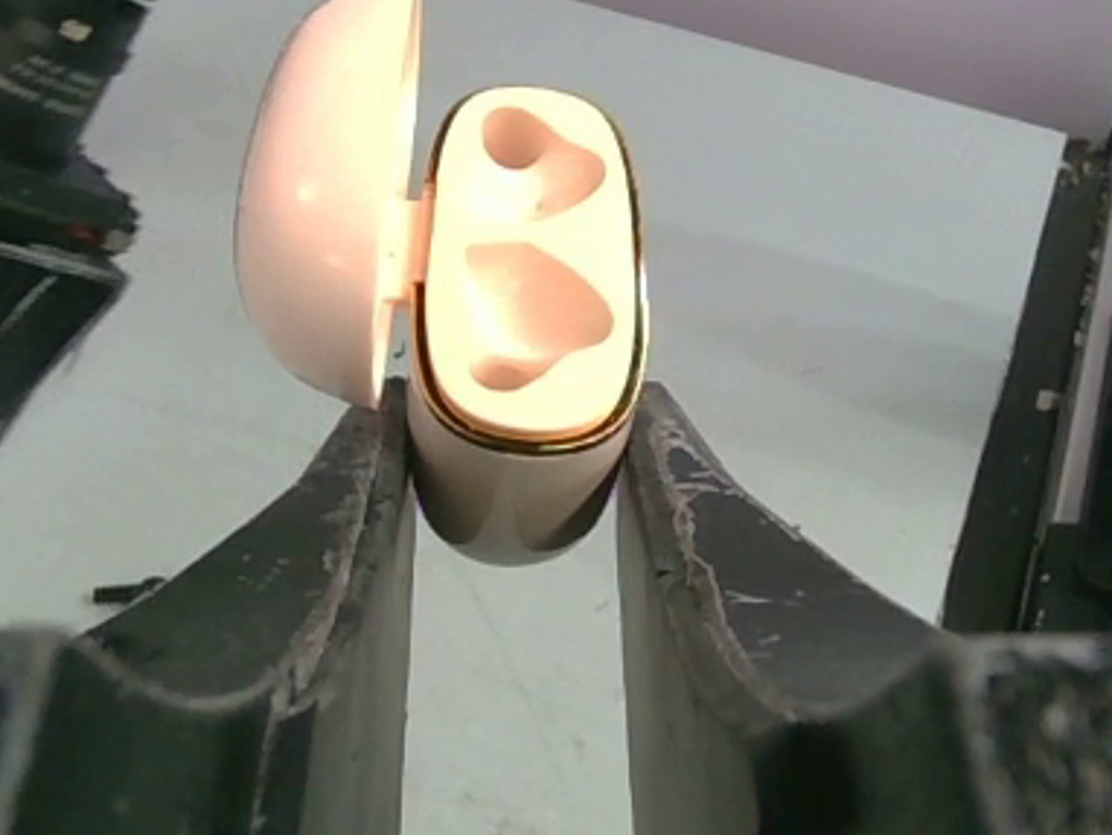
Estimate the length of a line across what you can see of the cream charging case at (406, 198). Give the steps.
Physical size ~ 4.8 cm
Endpoints: (280, 60), (623, 436)
Apparent size = sqrt((623 - 280)**2 + (436 - 60)**2) = 509 px
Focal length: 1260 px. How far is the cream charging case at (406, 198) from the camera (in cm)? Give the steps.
Distance = focal length * physical size / apparent size = 1260 * 4.8 / 509 = 11.9 cm
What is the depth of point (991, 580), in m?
0.493
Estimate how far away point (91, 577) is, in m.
0.458
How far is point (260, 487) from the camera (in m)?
0.498
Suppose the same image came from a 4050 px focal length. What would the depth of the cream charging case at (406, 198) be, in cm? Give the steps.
Distance = focal length * physical size / apparent size = 4050 * 4.8 / 509 = 38.2 cm
